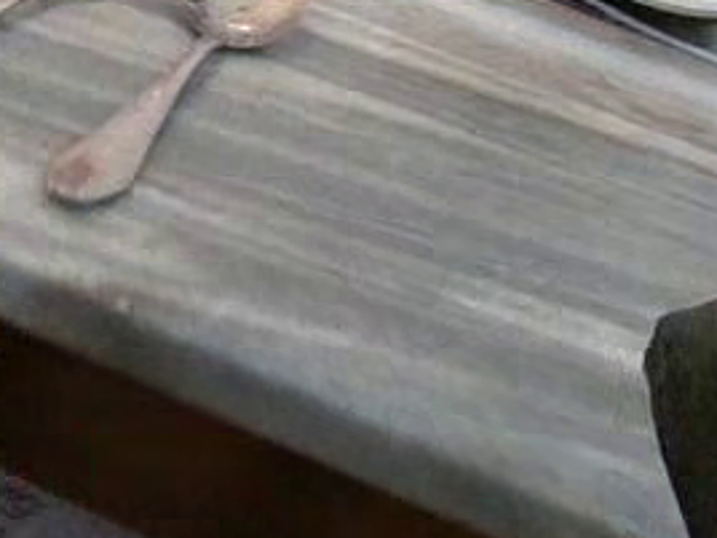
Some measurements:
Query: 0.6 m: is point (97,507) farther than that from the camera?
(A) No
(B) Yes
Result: (A) No
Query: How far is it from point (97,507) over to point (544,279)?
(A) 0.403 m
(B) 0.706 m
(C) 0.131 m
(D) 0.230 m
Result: (C) 0.131 m
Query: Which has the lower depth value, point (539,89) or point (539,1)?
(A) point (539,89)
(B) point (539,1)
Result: (A) point (539,89)
